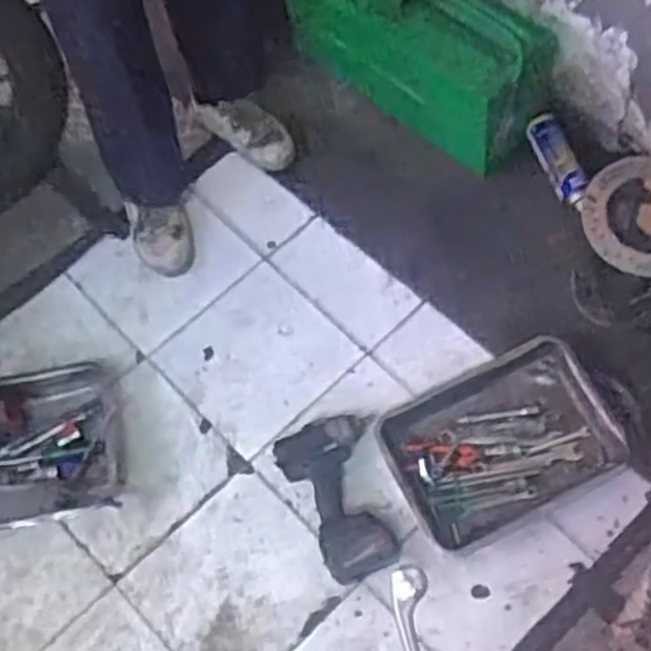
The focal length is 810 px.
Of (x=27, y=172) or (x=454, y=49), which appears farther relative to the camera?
(x=27, y=172)

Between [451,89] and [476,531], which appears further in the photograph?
[451,89]

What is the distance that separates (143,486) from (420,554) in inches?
20.33

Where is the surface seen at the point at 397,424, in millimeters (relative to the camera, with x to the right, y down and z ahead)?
(133, 181, 1438)

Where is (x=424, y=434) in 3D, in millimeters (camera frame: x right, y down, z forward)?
(182, 199, 1434)

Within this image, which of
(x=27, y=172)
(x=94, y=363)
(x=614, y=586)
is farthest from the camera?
(x=27, y=172)

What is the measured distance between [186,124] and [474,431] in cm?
91.7

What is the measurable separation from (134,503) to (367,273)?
0.619m

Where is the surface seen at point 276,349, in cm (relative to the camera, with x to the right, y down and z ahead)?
(-8.7, 5.0, 158.6)

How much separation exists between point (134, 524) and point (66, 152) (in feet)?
2.690

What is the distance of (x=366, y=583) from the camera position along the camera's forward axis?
1349mm

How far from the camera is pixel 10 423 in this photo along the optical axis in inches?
60.86

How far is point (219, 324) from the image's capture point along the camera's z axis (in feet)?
5.336

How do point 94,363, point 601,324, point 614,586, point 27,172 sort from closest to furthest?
point 614,586
point 601,324
point 94,363
point 27,172

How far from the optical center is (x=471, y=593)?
4.286ft

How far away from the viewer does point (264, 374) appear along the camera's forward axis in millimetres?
1570

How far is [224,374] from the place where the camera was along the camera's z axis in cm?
158.2

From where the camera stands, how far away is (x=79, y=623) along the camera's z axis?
141.7 cm

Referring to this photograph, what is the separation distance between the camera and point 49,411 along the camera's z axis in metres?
1.564

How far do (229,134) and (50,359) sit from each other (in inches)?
22.42

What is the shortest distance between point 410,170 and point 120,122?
0.605 metres

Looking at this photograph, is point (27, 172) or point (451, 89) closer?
point (451, 89)

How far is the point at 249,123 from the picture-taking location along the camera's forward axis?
5.653 feet
